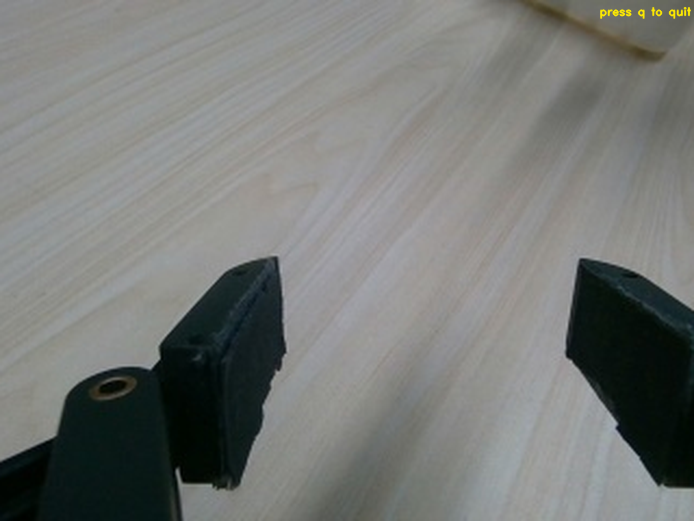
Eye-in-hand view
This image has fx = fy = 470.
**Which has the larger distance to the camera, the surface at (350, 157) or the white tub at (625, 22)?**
white tub at (625, 22)

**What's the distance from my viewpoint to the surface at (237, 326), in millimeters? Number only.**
78

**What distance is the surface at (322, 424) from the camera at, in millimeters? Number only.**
158

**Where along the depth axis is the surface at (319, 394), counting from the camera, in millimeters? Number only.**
165

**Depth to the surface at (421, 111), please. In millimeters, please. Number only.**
265

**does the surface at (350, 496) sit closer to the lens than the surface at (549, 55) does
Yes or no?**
Yes.

